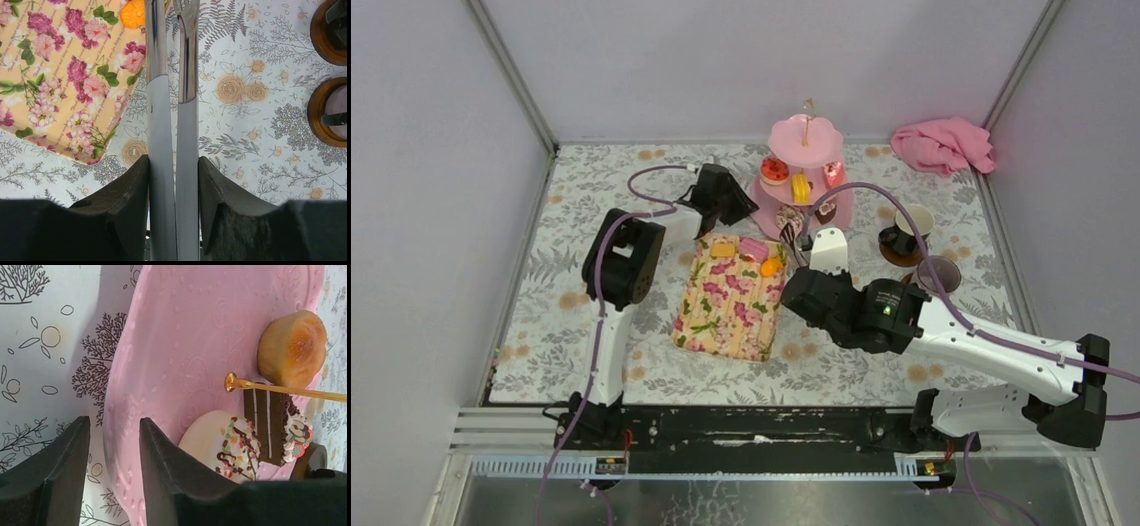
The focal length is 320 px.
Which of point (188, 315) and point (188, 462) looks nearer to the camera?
point (188, 462)

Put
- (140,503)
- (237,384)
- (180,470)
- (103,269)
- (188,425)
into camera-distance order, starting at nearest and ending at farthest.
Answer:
(180,470)
(103,269)
(140,503)
(188,425)
(237,384)

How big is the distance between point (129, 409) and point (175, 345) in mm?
48

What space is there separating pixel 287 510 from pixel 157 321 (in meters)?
0.143

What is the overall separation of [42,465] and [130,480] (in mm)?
87

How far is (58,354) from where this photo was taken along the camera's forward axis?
0.130m

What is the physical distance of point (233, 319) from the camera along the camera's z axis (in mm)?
225

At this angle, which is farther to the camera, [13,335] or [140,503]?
[140,503]

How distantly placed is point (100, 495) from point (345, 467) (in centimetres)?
58.0

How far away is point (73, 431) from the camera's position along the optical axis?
117mm

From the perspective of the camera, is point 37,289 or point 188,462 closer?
point 188,462

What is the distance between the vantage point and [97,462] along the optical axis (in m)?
0.159

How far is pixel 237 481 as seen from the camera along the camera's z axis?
19.8cm

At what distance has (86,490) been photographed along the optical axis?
6.19 inches

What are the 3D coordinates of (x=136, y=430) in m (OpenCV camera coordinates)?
(-0.020, 0.019, 0.169)

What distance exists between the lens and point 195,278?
0.186 metres

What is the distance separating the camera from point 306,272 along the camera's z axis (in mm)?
283

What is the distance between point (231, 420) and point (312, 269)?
17.0 cm

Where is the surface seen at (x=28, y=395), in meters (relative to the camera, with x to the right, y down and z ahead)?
(-0.059, 0.000, 0.123)

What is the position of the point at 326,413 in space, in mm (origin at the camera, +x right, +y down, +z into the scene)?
(204, 23, 472)

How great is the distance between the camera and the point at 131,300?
15.7cm

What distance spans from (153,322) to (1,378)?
8.3 centimetres

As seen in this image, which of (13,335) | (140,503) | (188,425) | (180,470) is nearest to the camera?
(180,470)
